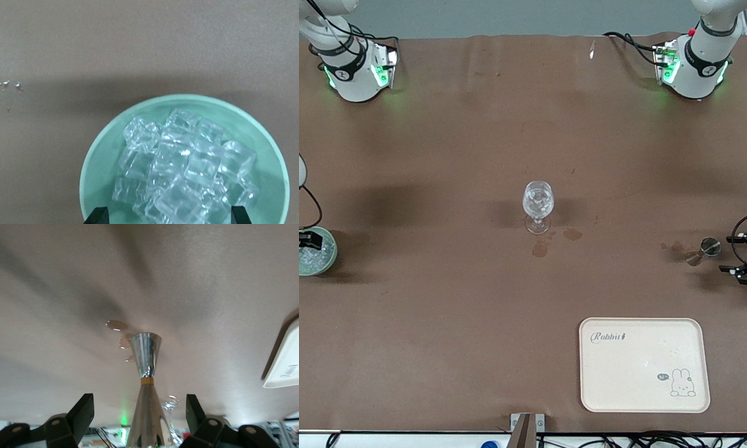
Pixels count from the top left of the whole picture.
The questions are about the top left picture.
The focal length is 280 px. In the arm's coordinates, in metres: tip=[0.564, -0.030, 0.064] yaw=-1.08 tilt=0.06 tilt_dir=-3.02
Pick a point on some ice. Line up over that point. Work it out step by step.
Ice: pixel (187, 172)
Going straight down, the gripper lands at: (173, 187)
Error right in the image ≈ 0.010 m
Error up in the image ≈ 0.012 m
Image right, in the arm's axes = (cos(yaw), sin(yaw)) = (cos(-1.08), sin(-1.08)) = (0.471, -0.882)
Image up, in the arm's axes = (-sin(yaw), cos(yaw)) = (0.882, 0.471)
Move = error right · image right + error up · image up = 0.010 · (0.471, -0.882) + 0.012 · (0.882, 0.471) = (0.015, -0.003) m
Target = tip + move = (0.564, -0.030) + (0.015, -0.003) = (0.579, -0.033) m
Length of the move = √(0.015² + (-0.003)²) = 0.015 m
Lined up before the move (within 0.02 m)? 0.015 < 0.02, so yes
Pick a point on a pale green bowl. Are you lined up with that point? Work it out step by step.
Pale green bowl: pixel (101, 158)
Going straight down, the gripper lands at: (173, 187)
Error right in the image ≈ -0.048 m
Error up in the image ≈ 0.029 m
Image right, in the arm's axes = (cos(yaw), sin(yaw)) = (cos(-1.08), sin(-1.08)) = (0.471, -0.882)
Image up, in the arm's axes = (-sin(yaw), cos(yaw)) = (0.882, 0.471)
Move = error right · image right + error up · image up = -0.048 · (0.471, -0.882) + 0.029 · (0.882, 0.471) = (0.003, 0.056) m
Target = tip + move = (0.564, -0.030) + (0.003, 0.056) = (0.567, 0.026) m
Length of the move = √(0.003² + 0.056²) = 0.056 m
Lined up (within 0.02 m)? 0.056 ≥ 0.02, so no
